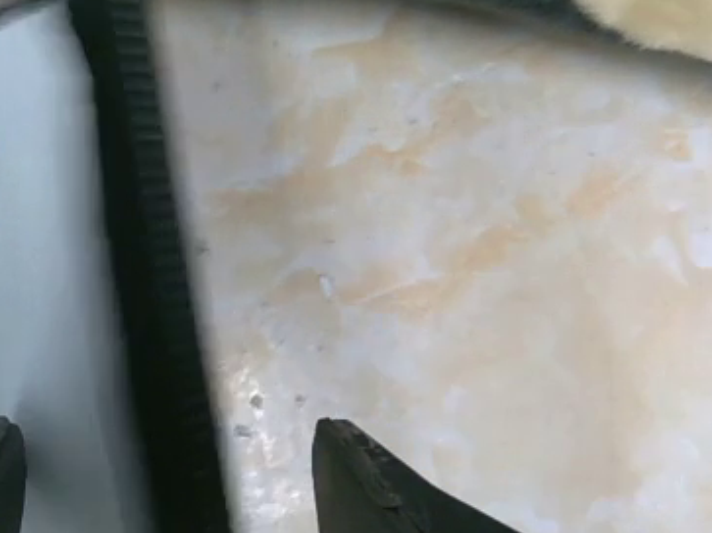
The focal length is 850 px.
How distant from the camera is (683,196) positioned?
9.49 inches

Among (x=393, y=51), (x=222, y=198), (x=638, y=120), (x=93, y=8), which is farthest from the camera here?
(x=638, y=120)

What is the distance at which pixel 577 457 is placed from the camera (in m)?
0.219

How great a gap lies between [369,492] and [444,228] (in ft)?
0.377

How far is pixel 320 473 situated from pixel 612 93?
14.2cm

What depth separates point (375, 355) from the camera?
0.204 metres

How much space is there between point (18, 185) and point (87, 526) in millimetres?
60

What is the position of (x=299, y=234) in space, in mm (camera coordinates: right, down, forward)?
(-14, -7, 202)

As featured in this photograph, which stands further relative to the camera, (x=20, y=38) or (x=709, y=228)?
(x=709, y=228)

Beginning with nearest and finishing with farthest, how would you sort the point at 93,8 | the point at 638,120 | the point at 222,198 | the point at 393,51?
the point at 93,8
the point at 222,198
the point at 393,51
the point at 638,120

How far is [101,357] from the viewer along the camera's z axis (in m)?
0.136

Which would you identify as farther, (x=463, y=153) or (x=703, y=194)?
(x=703, y=194)

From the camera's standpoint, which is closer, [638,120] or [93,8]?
[93,8]

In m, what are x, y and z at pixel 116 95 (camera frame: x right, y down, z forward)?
(-0.037, -0.027, 0.129)

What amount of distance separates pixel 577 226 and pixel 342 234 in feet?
0.206

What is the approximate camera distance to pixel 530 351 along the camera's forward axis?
0.718ft

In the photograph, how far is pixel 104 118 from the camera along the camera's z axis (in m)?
0.130

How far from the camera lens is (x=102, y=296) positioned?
5.30 inches

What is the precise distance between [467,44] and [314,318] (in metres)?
0.081

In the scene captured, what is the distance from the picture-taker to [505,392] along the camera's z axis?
215 mm

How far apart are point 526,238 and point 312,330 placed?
61 millimetres

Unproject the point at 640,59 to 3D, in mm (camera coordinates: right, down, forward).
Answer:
(72, -54, 243)

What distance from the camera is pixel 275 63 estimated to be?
207mm
